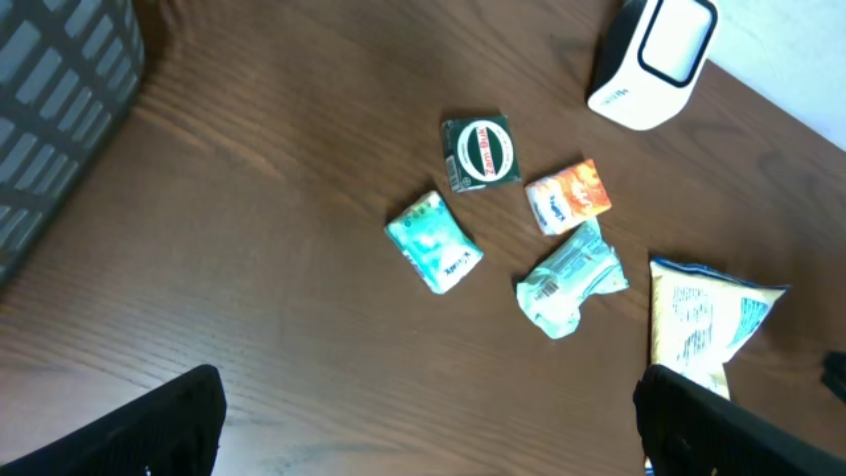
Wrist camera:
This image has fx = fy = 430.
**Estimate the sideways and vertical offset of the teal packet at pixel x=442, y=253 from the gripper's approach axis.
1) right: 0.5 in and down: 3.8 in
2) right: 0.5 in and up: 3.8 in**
1

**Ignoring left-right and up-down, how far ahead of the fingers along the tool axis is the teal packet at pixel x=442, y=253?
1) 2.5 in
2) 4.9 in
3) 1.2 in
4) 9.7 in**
4

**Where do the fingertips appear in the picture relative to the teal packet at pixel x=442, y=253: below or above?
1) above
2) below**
2

